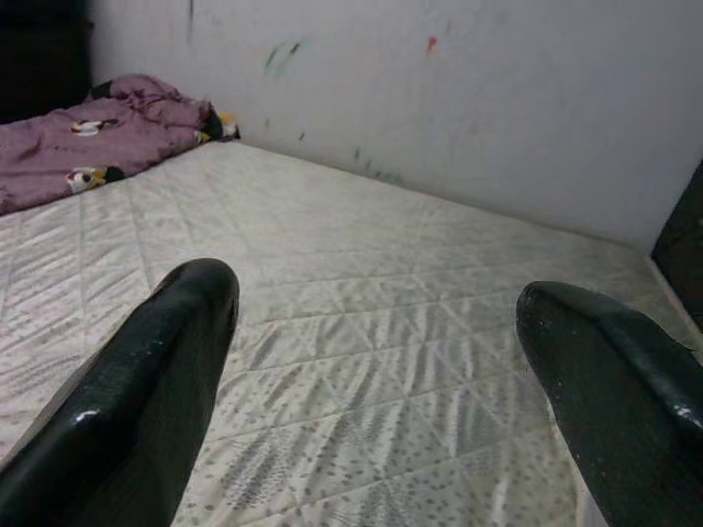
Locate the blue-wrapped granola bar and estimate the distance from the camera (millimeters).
This photo doesn't show any blue-wrapped granola bar.

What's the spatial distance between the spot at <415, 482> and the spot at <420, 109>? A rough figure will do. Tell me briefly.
Just about 996 mm.

